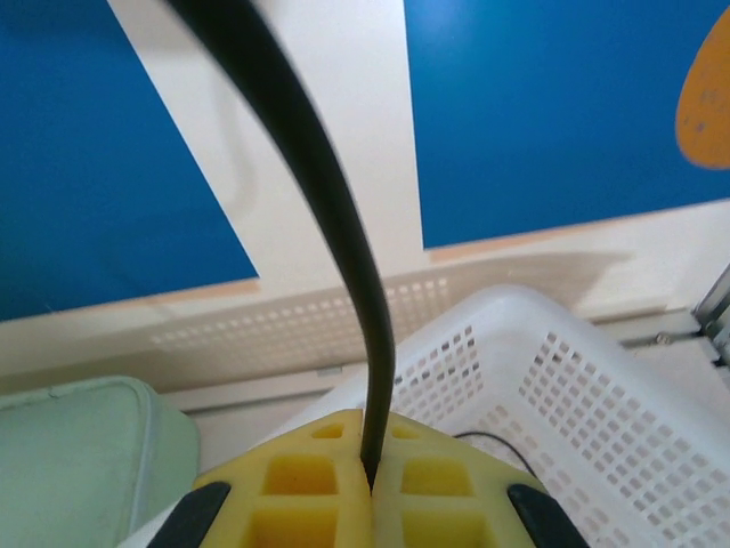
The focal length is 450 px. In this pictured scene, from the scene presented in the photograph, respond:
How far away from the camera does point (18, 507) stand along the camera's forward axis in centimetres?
29.5

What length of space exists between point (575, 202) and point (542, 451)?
188 millimetres

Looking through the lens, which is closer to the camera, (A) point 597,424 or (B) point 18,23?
(B) point 18,23

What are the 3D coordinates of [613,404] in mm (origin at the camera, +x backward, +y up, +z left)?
(-290, -85, -163)

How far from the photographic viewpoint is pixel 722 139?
272 mm

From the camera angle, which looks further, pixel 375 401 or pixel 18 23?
pixel 18 23

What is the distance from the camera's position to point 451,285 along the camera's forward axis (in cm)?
36.6

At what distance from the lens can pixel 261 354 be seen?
1.379ft

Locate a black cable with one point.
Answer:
(331, 206)

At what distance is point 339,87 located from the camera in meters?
0.226

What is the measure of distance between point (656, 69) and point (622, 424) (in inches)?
8.40

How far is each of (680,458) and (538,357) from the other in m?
0.101

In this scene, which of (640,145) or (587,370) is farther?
(587,370)

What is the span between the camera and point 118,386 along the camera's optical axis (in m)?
0.339

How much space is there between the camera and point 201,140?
9.55 inches

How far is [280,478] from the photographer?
7.2 centimetres

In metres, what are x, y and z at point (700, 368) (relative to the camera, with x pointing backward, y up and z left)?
(-0.378, -0.080, -0.288)

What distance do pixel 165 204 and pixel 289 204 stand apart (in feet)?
0.246
